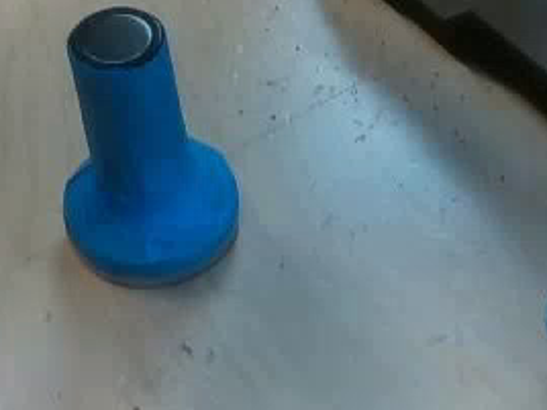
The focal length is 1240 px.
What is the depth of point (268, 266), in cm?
35.2
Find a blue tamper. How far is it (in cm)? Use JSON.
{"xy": [150, 207], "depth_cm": 33.9}
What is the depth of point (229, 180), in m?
0.36
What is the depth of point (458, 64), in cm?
39.7
